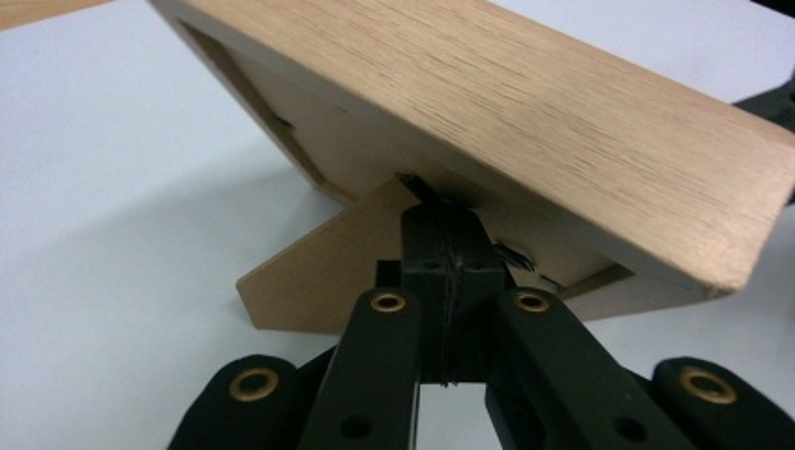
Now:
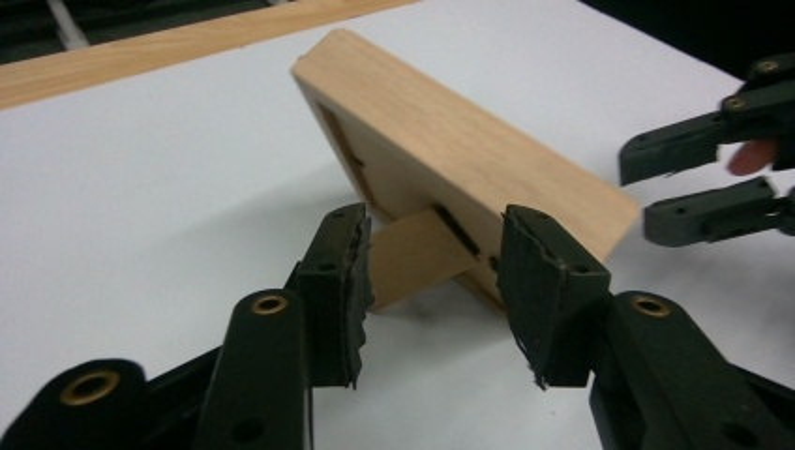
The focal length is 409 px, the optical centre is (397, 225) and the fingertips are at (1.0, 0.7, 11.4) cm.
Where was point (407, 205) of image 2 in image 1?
[366, 176]
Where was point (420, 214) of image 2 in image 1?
[385, 186]
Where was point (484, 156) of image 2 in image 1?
[486, 76]
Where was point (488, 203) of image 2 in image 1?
[501, 160]
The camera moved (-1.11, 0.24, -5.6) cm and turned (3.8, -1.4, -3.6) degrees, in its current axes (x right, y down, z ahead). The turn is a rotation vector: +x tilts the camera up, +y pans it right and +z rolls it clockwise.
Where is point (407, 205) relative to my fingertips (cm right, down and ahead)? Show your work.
Same point in image 1: (366, 176)
Lens distortion: small
Corrected for the turn = (366, 176) rotated by (-3.8, 1.4, 3.6) degrees = (378, 202)
Parallax in x = 378 - 407 = -29 px
Pixels from centre = 378 - 397 = -19 px
Depth = (focal length * move right - pixels from centre * move ahead) / parallax = (409 * (-1.11) - (-19) * (-5.6)) / (-29) = (-453.99 - 106.4) / (-29) = -560.39 / (-29) = 19.3 cm
Right of the camera = (x - centre x) * depth / focal length = (407 - 397) * 19.3 / 409 = 0.5 cm
Down from the camera = (y - centre y) * depth / focal length = (205 - 225) * 19.3 / 409 = -0.9 cm
From the fingertips = (right, down, depth) - fingertips = (0.5, -0.9, 19.3) - (1.0, 0.7, 11.4) = (-0.5, -1.6, 7.9) cm
Would the fingertips close on that exact spot? no
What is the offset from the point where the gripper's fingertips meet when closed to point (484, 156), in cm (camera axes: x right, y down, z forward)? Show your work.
Same point in image 1: (486, 76)
Lens distortion: small
Corrected for the turn = (486, 76) rotated by (-3.8, 1.4, 3.6) degrees = (503, 111)
Parallax in y = 111 - 156 = -45 px
Pixels from centre = 111 - 225 = -114 px
Depth = (focal length * move down - pixels from centre * move ahead) / parallax = (409 * 0.24 - (-114) * (-5.6)) / (-45) = (98.16 - 638.4) / (-45) = -540.24 / (-45) = 12.0 cm
Right of the camera = (x - centre x) * depth / focal length = (484 - 397) * 12.0 / 409 = 2.6 cm
Down from the camera = (y - centre y) * depth / focal length = (156 - 225) * 12.0 / 409 = -2.0 cm
From the fingertips = (right, down, depth) - fingertips = (2.6, -2.0, 12.0) - (1.0, 0.7, 11.4) = (1.6, -2.7, 0.6) cm
Would the fingertips close on that exact spot? no
